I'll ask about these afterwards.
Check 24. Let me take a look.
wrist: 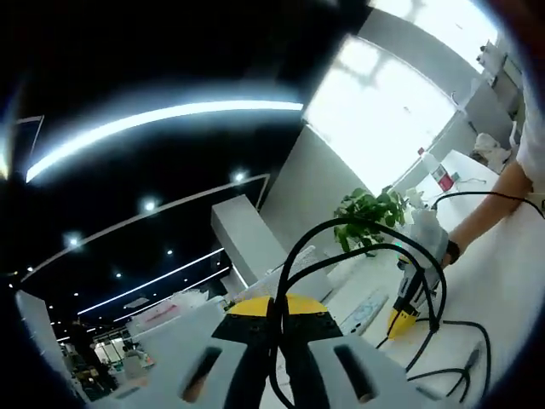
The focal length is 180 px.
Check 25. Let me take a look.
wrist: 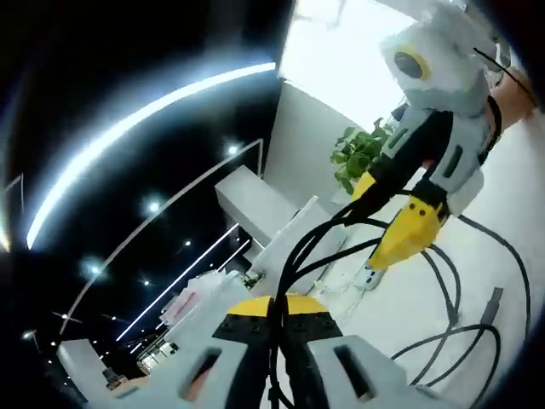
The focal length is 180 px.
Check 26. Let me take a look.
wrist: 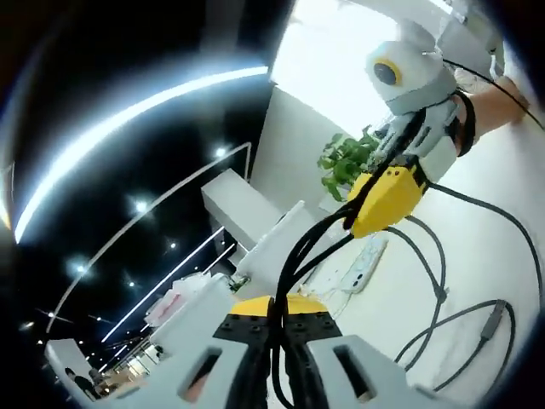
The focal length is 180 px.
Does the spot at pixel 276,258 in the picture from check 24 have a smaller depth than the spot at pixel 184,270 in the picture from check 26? Yes.
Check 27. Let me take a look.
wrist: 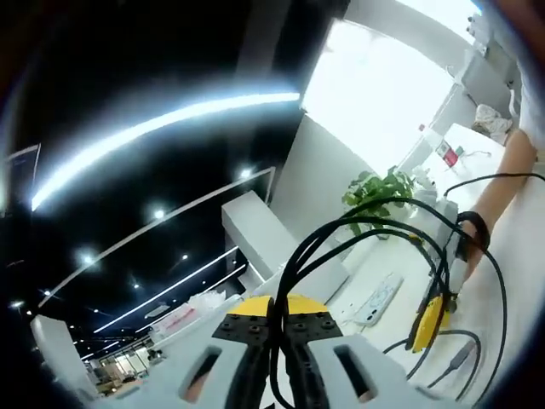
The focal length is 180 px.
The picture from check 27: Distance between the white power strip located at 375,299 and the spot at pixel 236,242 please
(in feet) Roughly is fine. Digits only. 11
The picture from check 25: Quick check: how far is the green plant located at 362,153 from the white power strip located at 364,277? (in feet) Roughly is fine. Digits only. 2
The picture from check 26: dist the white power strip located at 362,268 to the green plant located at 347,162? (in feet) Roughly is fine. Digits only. 2
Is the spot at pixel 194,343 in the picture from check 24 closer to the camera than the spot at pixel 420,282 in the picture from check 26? No.
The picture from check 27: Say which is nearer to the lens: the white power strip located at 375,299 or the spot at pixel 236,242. white power strip located at 375,299
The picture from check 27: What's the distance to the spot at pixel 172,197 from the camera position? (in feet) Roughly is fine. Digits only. 8
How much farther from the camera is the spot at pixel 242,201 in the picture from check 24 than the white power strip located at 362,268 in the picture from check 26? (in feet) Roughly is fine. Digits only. 10
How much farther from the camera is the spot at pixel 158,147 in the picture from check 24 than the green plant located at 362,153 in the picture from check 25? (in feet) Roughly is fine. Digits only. 4
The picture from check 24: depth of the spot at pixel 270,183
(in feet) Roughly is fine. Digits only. 13
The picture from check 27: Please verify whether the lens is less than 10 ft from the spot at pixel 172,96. Yes.
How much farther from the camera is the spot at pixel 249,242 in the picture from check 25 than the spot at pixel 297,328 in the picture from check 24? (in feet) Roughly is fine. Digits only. 18
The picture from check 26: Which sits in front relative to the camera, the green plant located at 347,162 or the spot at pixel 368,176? spot at pixel 368,176
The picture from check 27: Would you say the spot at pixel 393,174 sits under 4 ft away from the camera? Yes.
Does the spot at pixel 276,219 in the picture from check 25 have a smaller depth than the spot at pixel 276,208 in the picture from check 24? Yes.
